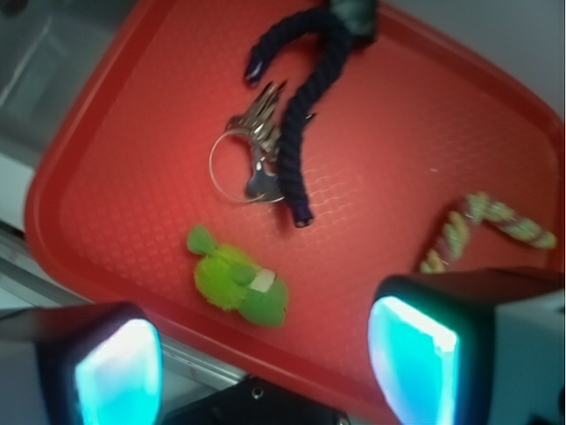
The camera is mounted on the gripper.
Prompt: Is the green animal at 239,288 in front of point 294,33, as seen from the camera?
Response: Yep

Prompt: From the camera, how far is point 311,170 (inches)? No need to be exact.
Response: 8 in

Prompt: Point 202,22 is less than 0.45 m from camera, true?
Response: Yep

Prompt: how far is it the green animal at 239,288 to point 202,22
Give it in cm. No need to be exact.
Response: 20 cm

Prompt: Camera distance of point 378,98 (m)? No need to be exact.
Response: 0.22 m

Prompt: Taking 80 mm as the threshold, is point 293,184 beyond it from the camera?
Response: Yep

